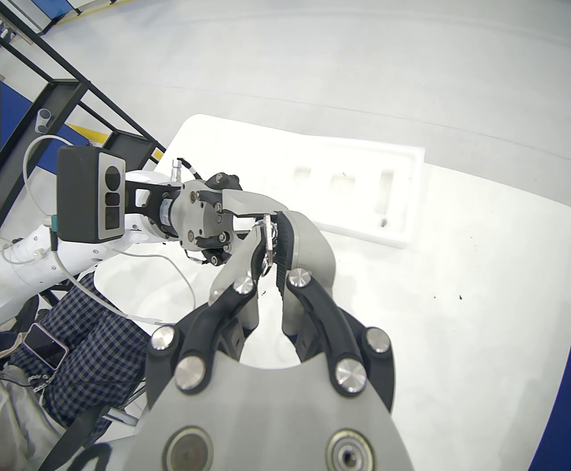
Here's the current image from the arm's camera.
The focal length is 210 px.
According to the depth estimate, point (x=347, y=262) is 43.0 cm from the camera.
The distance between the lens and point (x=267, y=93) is 143.7 cm.
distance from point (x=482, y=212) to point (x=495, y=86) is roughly 126.7 cm
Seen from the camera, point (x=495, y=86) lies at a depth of 103.8 cm.
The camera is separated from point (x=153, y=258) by 54.4 cm.
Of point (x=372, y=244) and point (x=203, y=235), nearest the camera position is point (x=203, y=235).
